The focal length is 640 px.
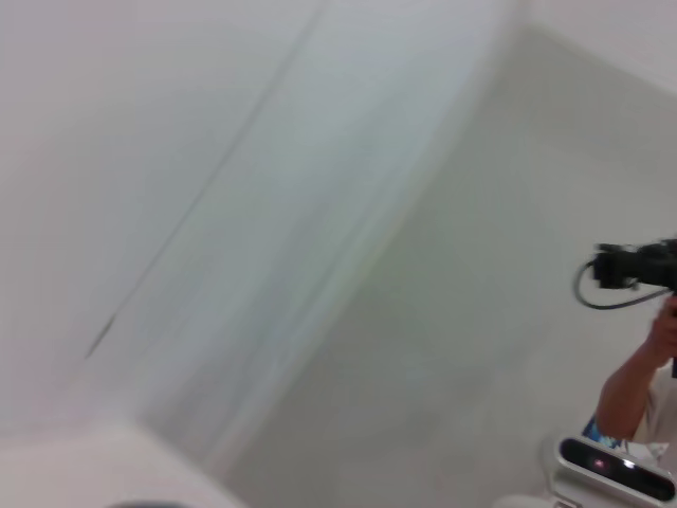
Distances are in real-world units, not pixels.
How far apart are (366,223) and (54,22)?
0.963 meters

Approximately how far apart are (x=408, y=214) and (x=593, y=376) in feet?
2.026

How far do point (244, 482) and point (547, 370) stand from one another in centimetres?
82.0

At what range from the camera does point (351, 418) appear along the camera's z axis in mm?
1659

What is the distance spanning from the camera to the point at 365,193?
1.167 meters

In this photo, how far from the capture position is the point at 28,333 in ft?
1.750

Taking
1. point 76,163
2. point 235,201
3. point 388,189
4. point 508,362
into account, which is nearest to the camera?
point 76,163

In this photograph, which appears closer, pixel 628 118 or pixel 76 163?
pixel 76 163

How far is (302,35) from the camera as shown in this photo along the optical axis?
2.096ft

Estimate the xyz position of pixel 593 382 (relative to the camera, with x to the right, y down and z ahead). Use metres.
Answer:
(0.657, 0.315, 1.630)

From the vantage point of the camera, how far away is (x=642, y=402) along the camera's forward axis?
1.035 m

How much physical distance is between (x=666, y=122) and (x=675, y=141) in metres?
0.054

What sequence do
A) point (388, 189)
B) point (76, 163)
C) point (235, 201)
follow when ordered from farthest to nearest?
point (388, 189) → point (235, 201) → point (76, 163)

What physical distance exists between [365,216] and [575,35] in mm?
902

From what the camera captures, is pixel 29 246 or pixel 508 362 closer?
pixel 29 246

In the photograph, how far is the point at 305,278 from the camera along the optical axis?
115.0 centimetres

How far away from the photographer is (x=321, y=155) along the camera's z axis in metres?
0.863

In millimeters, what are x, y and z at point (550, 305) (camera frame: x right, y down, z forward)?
(558, 123, 1653)

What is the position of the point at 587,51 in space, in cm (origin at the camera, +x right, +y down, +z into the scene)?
(68.0, -54.8, 172.9)

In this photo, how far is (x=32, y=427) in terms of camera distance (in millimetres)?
631

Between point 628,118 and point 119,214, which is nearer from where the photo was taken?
point 119,214

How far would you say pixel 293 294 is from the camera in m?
1.142

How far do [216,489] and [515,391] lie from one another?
101.0cm
